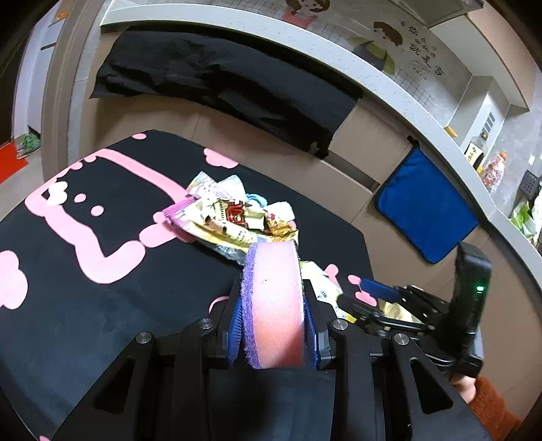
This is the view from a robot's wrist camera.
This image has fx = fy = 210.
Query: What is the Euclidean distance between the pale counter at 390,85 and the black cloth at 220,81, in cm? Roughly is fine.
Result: 34cm
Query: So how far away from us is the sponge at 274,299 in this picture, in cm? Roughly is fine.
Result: 9cm
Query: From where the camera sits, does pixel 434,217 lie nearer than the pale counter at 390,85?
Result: No
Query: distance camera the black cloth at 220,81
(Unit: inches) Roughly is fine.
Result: 13in
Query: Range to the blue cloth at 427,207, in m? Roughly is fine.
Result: 0.43m
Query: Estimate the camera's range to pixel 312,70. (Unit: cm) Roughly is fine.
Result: 32cm
